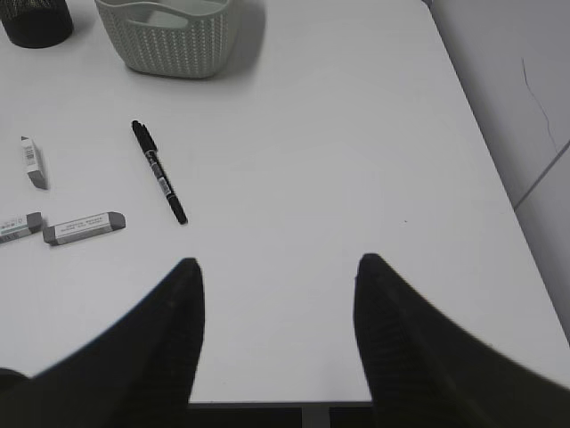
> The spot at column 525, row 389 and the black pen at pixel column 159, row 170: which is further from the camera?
black pen at pixel column 159, row 170
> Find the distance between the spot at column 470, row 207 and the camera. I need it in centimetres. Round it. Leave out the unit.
43
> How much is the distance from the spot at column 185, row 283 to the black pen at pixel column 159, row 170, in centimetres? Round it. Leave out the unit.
34
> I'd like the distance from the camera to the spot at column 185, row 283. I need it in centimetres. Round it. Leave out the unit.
10
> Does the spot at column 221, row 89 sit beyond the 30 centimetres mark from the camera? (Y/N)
Y
